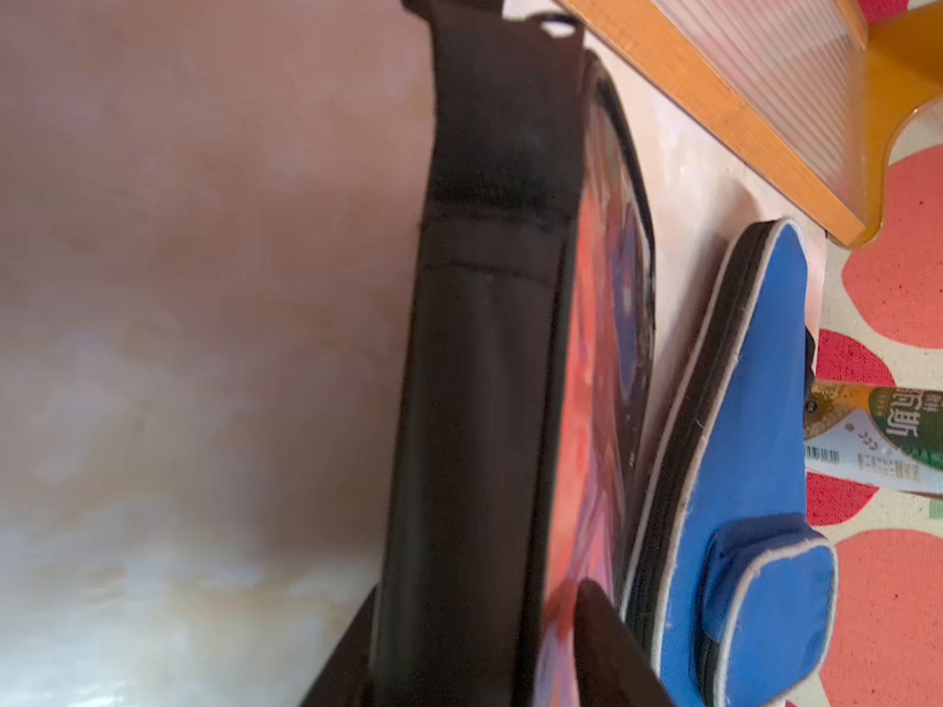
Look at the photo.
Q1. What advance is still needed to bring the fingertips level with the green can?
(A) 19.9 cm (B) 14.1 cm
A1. (A)

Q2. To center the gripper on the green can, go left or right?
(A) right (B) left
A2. (A)

